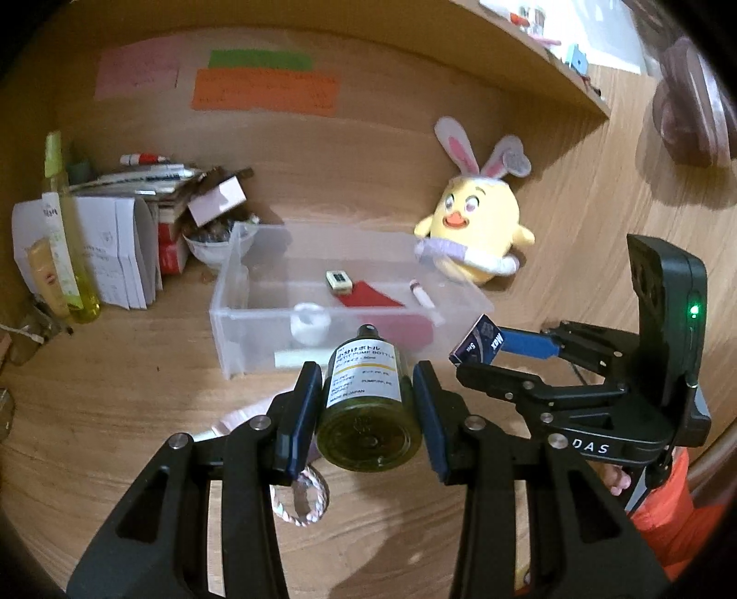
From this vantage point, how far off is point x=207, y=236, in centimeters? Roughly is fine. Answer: 30 cm
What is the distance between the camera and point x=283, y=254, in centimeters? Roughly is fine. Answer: 34 cm
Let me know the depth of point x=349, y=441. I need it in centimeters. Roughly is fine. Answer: 9 cm
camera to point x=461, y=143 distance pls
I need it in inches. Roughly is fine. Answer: 16 in
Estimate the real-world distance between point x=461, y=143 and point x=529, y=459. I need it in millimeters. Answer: 467 mm
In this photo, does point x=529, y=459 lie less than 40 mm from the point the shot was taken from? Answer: nope
